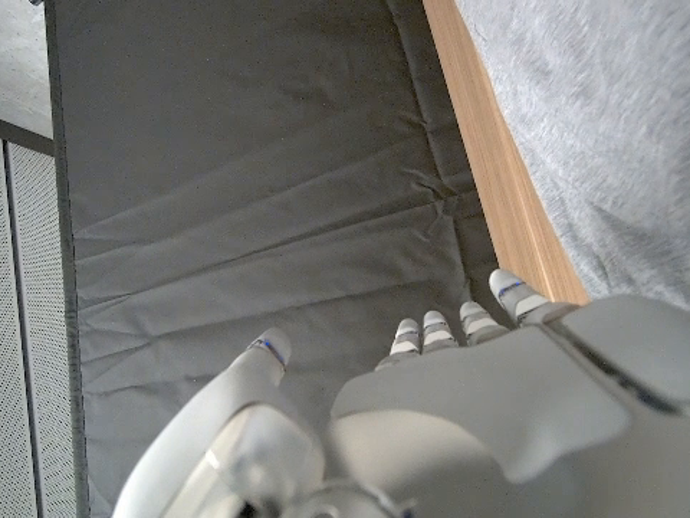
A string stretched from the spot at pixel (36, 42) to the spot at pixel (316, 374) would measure 142.2 cm.
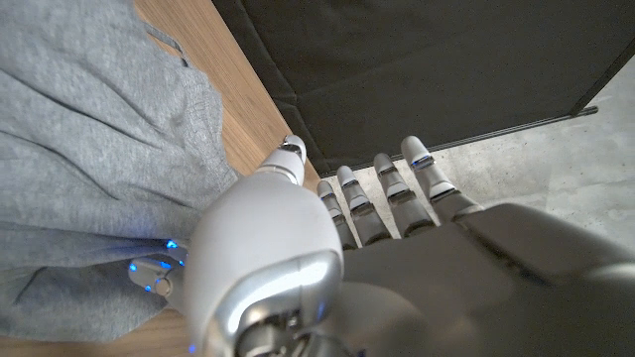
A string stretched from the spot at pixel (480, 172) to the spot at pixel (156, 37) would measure 103.7 cm.
